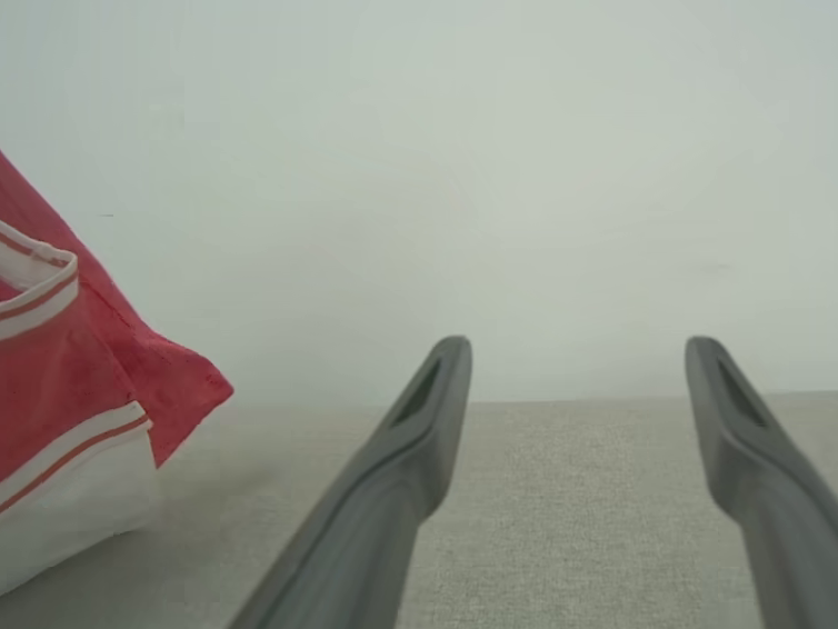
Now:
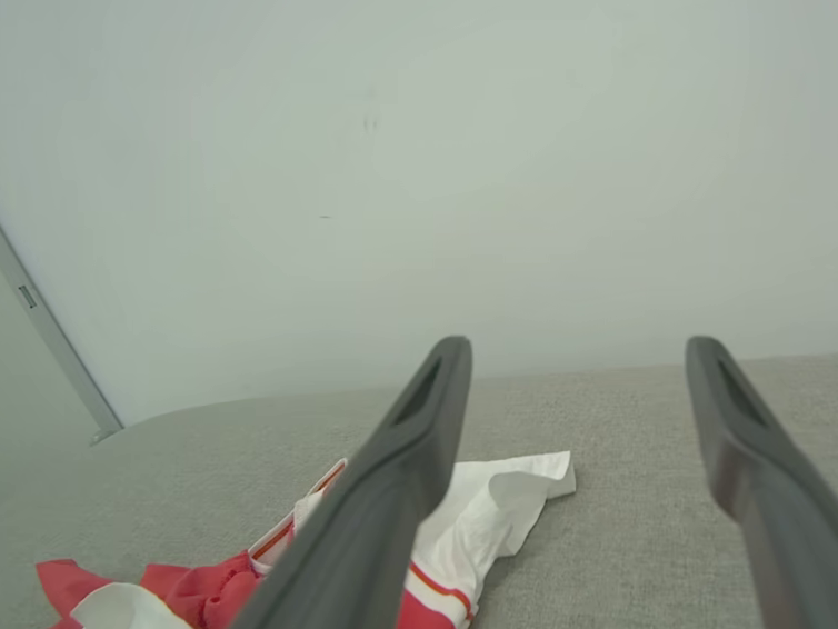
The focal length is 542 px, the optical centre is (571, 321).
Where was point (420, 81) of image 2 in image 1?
[235, 85]
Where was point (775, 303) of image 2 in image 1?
[586, 347]
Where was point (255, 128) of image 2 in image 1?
[31, 106]
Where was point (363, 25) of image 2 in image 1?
[175, 16]
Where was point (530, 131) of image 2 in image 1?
[353, 155]
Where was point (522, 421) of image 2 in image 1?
[303, 459]
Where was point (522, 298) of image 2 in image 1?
[335, 324]
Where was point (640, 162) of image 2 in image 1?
[465, 201]
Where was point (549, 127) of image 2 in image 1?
[374, 153]
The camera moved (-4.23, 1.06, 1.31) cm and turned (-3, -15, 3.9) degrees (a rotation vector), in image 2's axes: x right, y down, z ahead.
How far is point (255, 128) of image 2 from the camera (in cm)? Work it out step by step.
Same point in image 1: (31, 106)
Lens distortion: too large to triangulate
Depth ≈ 63.6 cm
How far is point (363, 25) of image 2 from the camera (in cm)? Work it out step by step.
Same point in image 1: (175, 16)
Lens distortion: too large to triangulate
Depth ≈ 55.7 cm
